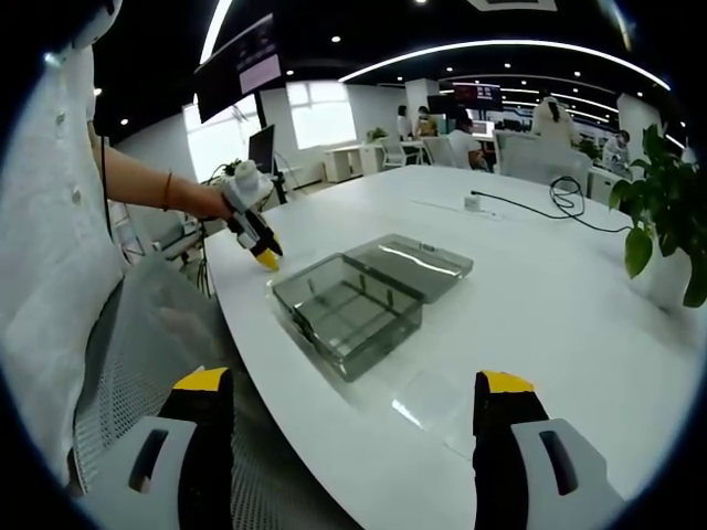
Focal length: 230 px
how much behind point (282,347) is point (426,118)
(Unit: m) Answer: 3.35 metres.
how far away is point (389,139) from the camera in this shot
(Unit: m) Answer: 3.48 metres.
What's the depth to point (372,166)? (Unit: m) Answer: 3.89 metres.
How much more depth does point (227,218) have than point (418,420)? (Unit: m) Answer: 0.19 metres.
Give the depth of point (240,110) relative to the camera. (Unit: m) Answer: 3.62 metres.
